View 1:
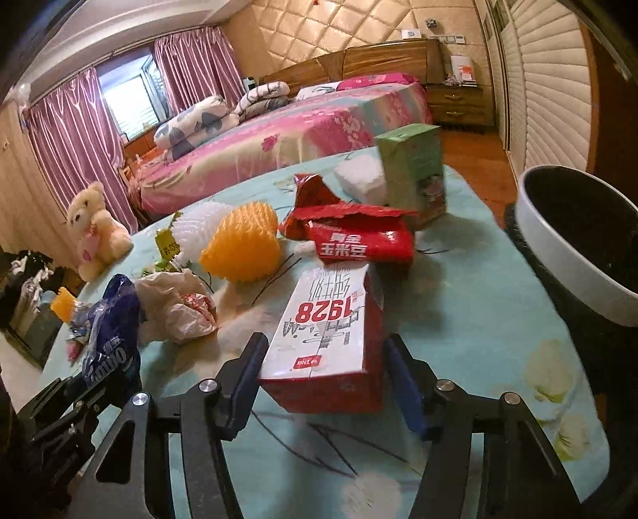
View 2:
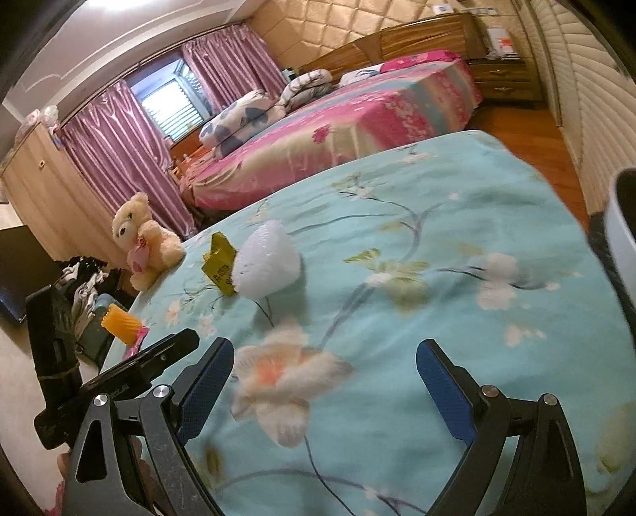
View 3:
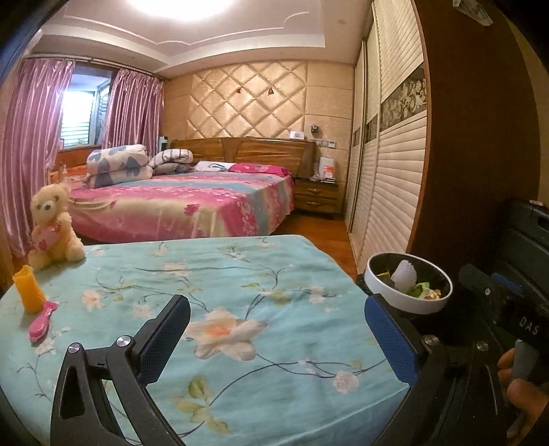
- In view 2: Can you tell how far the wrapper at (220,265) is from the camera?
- It's roughly 24.1 cm from the lens.
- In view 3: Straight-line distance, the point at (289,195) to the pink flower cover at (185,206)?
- Around 141.8 cm.
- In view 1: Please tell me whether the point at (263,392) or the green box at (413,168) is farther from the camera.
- The green box at (413,168), I'd say.
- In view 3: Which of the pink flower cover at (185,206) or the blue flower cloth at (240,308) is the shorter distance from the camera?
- That's the blue flower cloth.
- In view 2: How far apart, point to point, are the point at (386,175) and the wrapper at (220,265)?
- Close to 20.5 cm.
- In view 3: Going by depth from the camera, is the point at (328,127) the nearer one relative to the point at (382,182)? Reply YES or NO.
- NO.
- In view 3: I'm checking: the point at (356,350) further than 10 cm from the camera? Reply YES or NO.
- YES.
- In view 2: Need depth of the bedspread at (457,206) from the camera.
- 17.0 cm from the camera.
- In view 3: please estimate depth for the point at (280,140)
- I'd estimate 234.8 cm.
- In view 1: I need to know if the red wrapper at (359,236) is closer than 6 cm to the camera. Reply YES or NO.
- NO.
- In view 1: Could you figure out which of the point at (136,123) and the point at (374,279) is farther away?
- It's the point at (136,123).
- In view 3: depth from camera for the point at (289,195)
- Roughly 211.2 cm from the viewpoint.
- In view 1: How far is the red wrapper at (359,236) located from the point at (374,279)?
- About 2.6 cm, straight-line.
